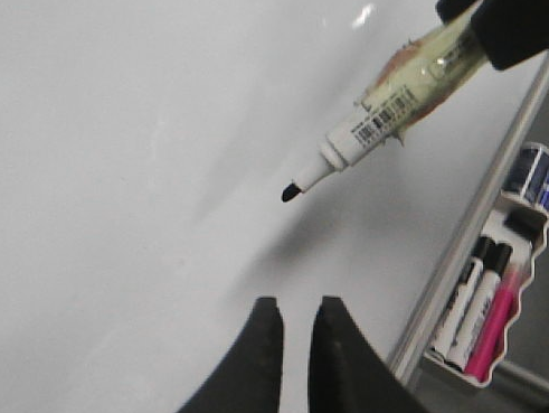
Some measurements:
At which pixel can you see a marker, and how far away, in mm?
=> <388, 119>, 186 mm
